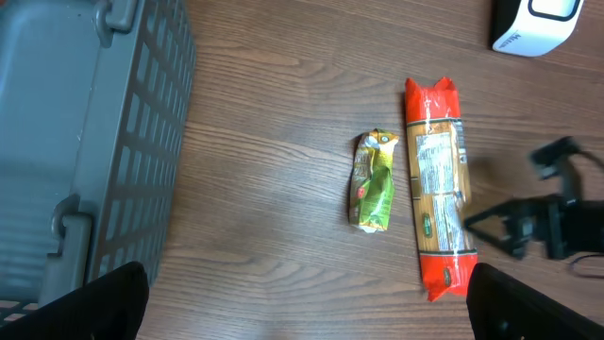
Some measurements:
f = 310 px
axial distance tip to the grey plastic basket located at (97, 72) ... 0.107 meters.
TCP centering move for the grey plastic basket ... 0.115 meters left and 0.047 meters up.
